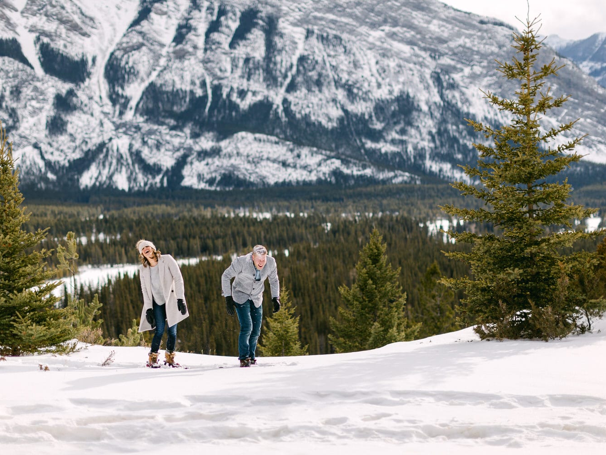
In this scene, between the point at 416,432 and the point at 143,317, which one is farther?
the point at 143,317

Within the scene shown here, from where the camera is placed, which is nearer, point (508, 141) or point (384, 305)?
point (508, 141)

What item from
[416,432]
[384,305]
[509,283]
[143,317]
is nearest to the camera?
[416,432]

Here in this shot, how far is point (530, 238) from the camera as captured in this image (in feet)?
45.2

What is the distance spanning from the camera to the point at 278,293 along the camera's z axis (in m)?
11.0

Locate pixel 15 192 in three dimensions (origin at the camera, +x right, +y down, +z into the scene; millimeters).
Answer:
(-7201, -881, 13484)

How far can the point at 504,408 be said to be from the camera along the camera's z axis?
7.41 metres

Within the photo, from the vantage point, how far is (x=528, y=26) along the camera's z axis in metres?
15.9

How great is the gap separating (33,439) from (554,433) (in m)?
6.19

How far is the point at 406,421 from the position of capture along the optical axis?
22.8 feet

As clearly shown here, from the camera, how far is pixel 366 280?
34.0 meters

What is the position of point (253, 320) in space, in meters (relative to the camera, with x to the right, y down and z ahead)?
(-1.03, 1.92, 11.28)

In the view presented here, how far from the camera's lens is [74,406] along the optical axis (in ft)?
24.0

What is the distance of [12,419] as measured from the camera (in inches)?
268

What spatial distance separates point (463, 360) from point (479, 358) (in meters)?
0.43

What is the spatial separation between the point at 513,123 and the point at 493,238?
474cm

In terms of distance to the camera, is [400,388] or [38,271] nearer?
[400,388]

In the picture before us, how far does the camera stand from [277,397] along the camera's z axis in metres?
7.77

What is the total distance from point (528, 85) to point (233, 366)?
10.7 m

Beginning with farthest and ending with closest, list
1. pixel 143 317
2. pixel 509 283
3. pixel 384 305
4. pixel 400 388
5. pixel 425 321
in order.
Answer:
pixel 425 321 > pixel 384 305 > pixel 509 283 > pixel 143 317 > pixel 400 388

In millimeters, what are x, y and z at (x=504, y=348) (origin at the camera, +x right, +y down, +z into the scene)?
(4251, 2555, 11605)

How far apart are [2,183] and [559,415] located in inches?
502

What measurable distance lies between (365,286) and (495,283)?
2100 cm
